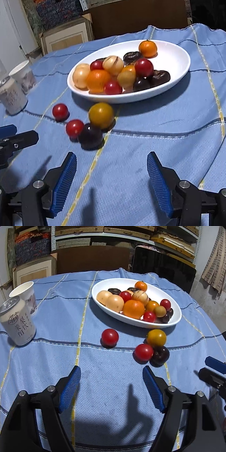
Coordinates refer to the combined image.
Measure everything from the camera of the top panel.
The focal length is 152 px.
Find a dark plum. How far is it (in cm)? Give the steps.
Location: (91, 135)
Edge pixels: (80, 133), (102, 143)
Apparent size = sqrt((102 - 80)^2 + (143 - 133)^2) = 24 px
Actual size: about 3.1 cm
Distance from the camera = focal length * actual size / apparent size = 152 * 3.1 / 24 = 19.6 cm
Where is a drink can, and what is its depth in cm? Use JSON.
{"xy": [12, 94], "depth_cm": 30.8}
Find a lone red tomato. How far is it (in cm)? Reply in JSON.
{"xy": [60, 110], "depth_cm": 24.9}
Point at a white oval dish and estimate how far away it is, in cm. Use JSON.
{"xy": [182, 57], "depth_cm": 26.8}
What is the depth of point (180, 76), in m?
0.206
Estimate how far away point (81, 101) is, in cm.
28.7
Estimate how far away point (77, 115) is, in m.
0.261
